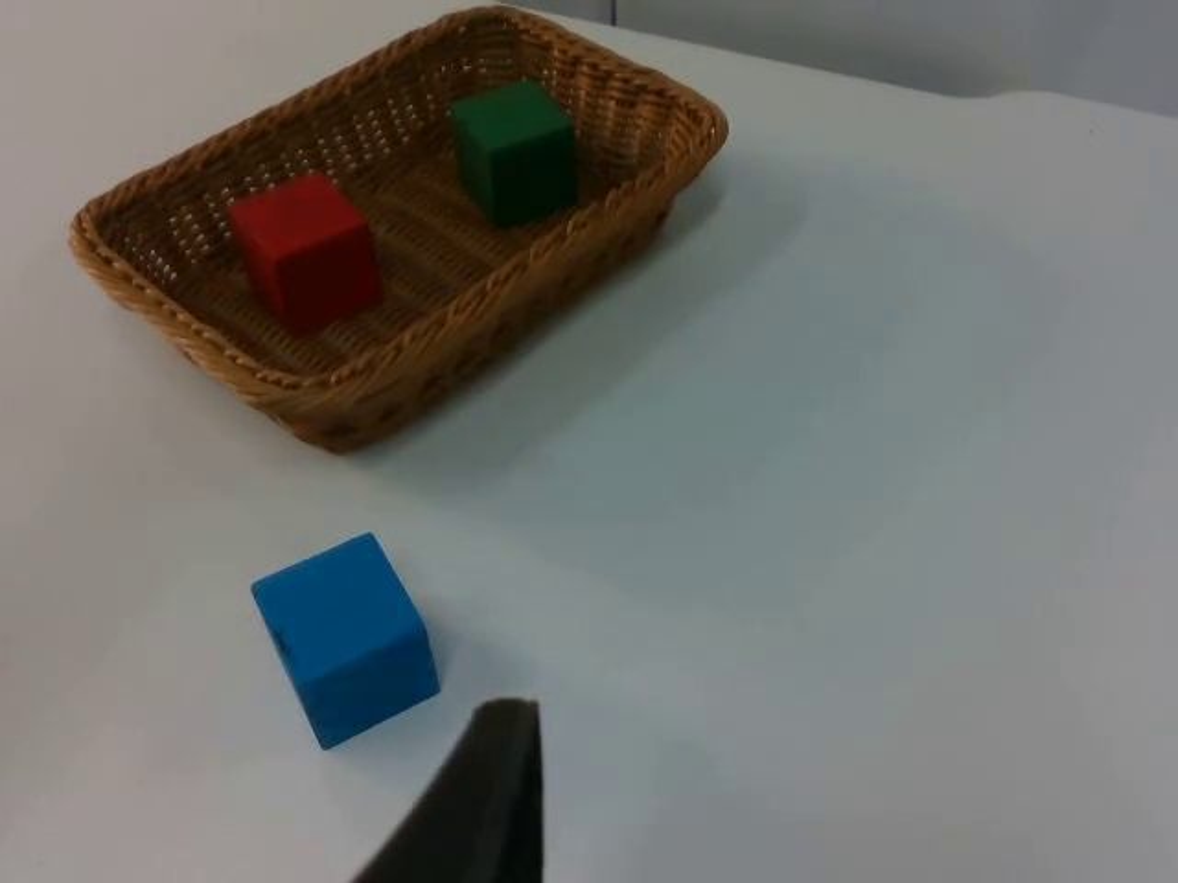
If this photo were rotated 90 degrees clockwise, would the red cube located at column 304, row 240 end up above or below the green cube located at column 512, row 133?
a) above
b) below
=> a) above
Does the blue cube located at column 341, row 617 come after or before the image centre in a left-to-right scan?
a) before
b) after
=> a) before
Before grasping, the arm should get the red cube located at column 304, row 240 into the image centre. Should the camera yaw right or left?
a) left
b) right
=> a) left
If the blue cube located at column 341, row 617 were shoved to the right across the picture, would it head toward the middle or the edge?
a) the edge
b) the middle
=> b) the middle
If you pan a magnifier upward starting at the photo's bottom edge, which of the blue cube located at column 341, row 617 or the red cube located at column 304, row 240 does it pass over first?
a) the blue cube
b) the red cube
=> a) the blue cube
